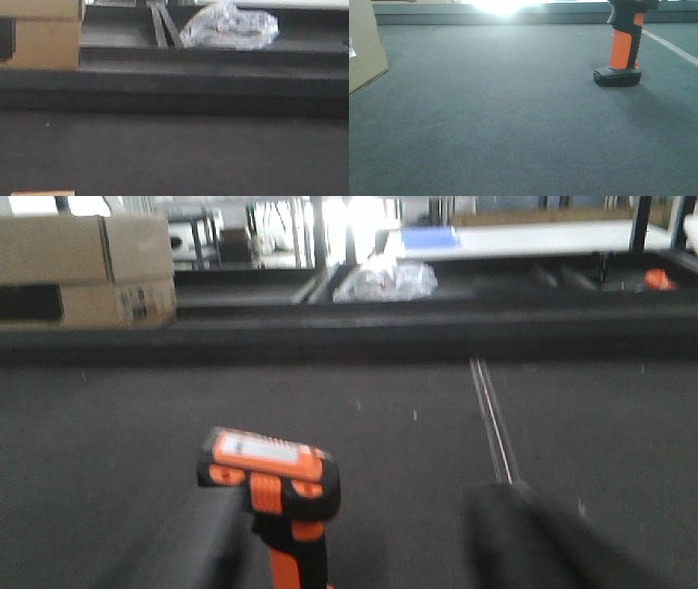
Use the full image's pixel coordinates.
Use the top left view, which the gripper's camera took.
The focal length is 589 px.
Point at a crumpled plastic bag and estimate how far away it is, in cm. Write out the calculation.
Pixel: (231, 25)
Edges: (187, 22), (278, 27)
Size in the image = √((278 - 187)² + (27 - 22)²) = 91 px
Actual size ≈ 27.2 cm
Distance = focal length · actual size / size in the image = 589 · 27.2 / 91 = 176.1 cm
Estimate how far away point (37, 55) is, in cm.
103.5
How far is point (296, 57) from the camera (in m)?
1.272
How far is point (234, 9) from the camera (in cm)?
188.9
